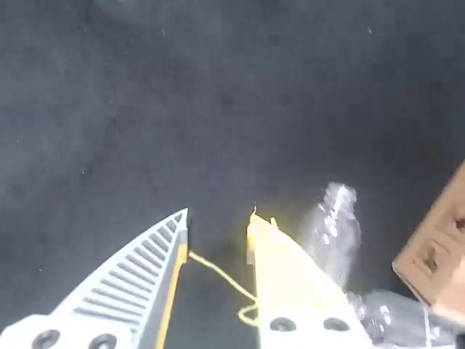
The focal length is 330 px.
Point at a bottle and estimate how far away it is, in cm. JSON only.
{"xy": [330, 234], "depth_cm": 24.6}
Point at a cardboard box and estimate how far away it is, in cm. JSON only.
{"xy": [430, 263], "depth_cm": 22.9}
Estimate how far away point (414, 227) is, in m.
0.250
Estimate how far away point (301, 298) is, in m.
0.085
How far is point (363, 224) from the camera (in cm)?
24.9
